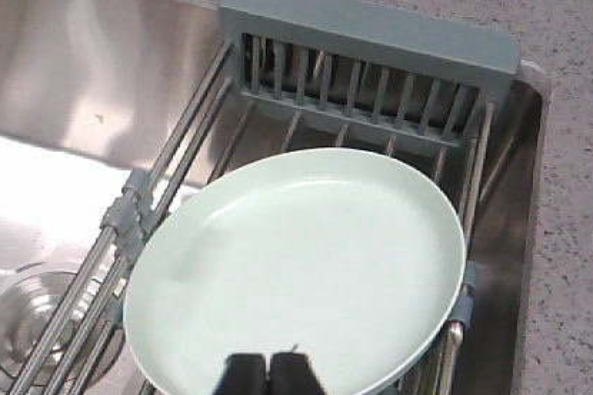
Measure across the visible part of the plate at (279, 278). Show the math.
Physical span ≈ 17.5 cm
Edges: (130, 280), (461, 277)
Span in the image = √((461 − 130)² + (280 − 277)²) = 331 px
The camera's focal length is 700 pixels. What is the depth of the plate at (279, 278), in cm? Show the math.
Distance = focal length × physical span ÷ span in the image = 700 × 17.5 ÷ 331 = 37.0 cm
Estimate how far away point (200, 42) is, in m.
0.493
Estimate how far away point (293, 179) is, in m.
0.427
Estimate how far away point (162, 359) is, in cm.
35.6
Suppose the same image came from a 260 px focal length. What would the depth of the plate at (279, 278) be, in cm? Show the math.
Distance = focal length × physical span ÷ span in the image = 260 × 17.5 ÷ 331 = 13.7 cm
